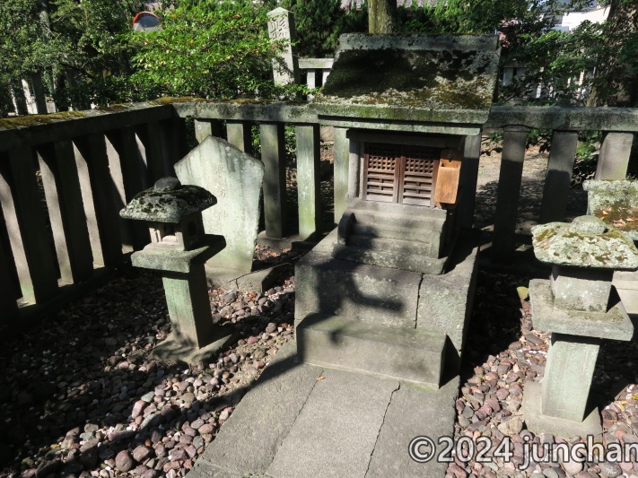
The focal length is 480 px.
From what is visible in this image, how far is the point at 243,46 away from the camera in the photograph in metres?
5.87

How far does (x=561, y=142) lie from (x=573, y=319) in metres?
2.04

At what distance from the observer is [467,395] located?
3091mm

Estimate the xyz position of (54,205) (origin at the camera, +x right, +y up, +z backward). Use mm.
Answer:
(-2230, 280, -4073)

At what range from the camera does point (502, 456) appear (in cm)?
262

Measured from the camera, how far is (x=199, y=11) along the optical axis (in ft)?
20.4

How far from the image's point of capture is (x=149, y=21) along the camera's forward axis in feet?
35.1

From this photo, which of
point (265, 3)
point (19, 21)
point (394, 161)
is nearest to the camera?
point (394, 161)

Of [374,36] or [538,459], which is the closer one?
[538,459]

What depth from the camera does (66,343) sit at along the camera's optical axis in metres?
3.75

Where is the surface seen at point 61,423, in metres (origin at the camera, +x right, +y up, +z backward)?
(-1.58, -1.14, -2.97)

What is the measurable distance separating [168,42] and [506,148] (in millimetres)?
4244

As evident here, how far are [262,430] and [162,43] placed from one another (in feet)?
16.5

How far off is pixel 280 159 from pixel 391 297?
213cm

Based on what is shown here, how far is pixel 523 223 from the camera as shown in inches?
271

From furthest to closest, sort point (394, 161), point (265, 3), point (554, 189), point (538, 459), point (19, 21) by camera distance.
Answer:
1. point (265, 3)
2. point (19, 21)
3. point (554, 189)
4. point (394, 161)
5. point (538, 459)

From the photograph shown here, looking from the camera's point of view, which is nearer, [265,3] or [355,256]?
[355,256]

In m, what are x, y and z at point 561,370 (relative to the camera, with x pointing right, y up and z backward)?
(1.37, -0.75, -2.67)

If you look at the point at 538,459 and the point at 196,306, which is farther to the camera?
the point at 196,306

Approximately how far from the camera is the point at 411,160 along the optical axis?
327 centimetres

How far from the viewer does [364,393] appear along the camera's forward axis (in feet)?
10.2

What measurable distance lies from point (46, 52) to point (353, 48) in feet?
19.4

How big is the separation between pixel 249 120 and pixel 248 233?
45.1 inches
